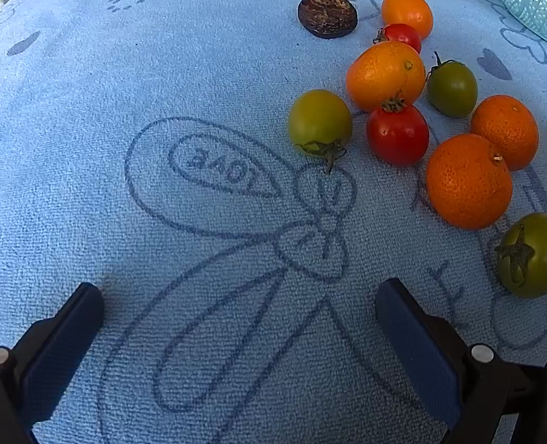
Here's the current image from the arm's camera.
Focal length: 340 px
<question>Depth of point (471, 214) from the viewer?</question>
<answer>~112 mm</answer>
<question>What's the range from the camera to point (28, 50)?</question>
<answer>~189 mm</answer>
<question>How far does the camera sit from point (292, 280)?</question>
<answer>~119 mm</answer>
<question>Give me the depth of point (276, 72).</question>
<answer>~173 mm</answer>
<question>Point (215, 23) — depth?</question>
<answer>~198 mm</answer>
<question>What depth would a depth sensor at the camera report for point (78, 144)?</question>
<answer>~143 mm</answer>
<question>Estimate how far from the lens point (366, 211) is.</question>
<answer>~133 mm</answer>
